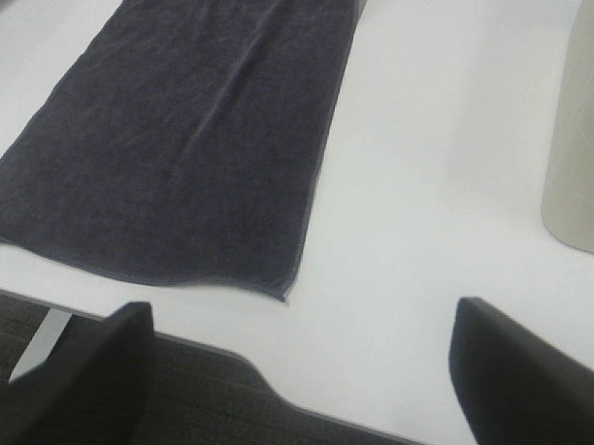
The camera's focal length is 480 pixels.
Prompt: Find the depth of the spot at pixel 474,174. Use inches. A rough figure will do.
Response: 18 in

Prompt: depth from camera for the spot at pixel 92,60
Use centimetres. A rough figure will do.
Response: 58 cm

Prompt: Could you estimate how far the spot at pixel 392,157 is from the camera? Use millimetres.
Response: 478 mm

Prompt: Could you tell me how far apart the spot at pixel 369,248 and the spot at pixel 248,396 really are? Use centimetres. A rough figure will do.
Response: 83 cm

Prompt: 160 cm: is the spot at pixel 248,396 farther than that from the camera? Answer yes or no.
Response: No

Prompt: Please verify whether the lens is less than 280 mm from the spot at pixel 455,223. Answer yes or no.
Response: No

